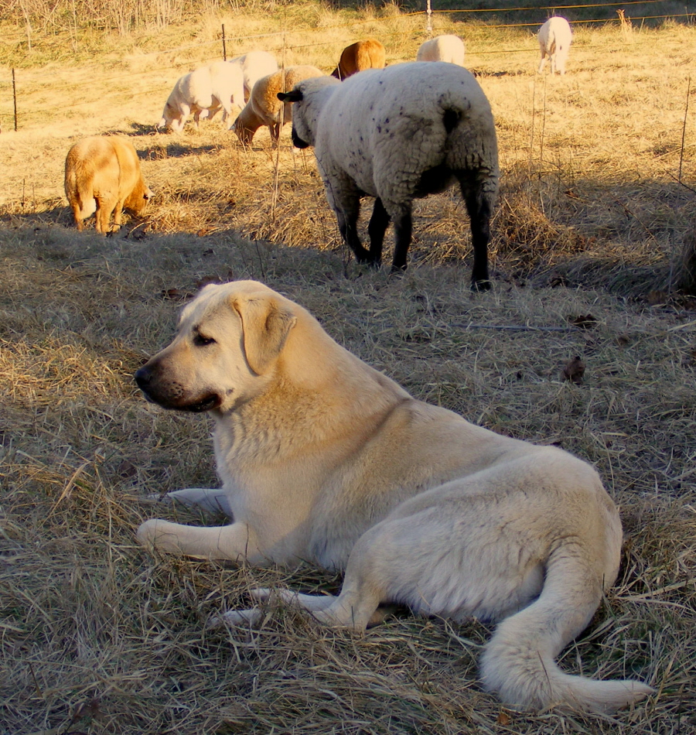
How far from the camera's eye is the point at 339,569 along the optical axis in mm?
2838

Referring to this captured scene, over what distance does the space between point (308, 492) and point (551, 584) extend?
1022mm

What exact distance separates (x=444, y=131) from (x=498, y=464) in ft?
13.6

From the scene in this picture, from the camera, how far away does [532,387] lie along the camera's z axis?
14.5 ft

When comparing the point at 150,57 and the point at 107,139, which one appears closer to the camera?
the point at 107,139

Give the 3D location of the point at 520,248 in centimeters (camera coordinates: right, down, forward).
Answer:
(180, -124, 777)

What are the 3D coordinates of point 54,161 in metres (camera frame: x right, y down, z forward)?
(-5.75, -4.04, 14.59)

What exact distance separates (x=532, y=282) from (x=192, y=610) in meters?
5.37

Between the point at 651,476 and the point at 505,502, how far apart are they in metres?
1.44

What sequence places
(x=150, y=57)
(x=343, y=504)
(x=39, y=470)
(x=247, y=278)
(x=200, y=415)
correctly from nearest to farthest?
(x=343, y=504) < (x=39, y=470) < (x=200, y=415) < (x=247, y=278) < (x=150, y=57)

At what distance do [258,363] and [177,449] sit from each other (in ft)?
3.82

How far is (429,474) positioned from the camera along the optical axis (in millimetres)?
2793

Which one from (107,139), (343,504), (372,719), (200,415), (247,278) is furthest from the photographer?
(107,139)

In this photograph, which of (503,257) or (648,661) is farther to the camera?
(503,257)

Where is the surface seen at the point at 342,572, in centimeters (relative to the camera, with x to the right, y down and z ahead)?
(-2, 78, 284)

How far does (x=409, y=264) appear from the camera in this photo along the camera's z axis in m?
7.53

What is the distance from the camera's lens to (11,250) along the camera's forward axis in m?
7.73

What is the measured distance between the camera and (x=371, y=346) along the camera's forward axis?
507 cm

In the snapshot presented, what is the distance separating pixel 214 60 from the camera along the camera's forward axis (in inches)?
963

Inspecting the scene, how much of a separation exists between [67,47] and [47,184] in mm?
18531

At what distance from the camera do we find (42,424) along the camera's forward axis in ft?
13.3

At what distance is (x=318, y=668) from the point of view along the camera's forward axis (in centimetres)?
226

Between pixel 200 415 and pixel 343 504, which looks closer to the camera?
pixel 343 504
